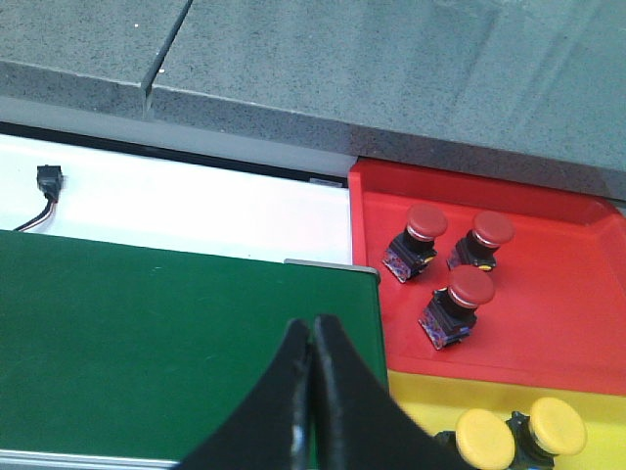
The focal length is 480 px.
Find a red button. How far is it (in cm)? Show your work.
Position in the image: (426, 219)
Opposite edges: (408, 215), (446, 228)
Apparent size = sqrt((446 - 408)**2 + (228 - 215)**2) = 40 px
True size ~ 3.5 cm
Depth = focal length * true size / apparent size = 480 * 3.5 / 40 = 42.0 cm
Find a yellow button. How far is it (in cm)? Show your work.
Position in the image: (485, 445)
Opposite edges: (456, 439), (513, 439)
Apparent size = 513 - 456 = 57 px
True size ~ 3.7 cm
Depth = focal length * true size / apparent size = 480 * 3.7 / 57 = 31.2 cm
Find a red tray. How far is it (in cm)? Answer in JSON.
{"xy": [551, 330], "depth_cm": 46.8}
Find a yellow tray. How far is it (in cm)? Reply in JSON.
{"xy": [433, 400], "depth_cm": 39.1}
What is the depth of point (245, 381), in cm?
31.1
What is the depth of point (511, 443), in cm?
30.5
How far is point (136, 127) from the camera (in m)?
0.51
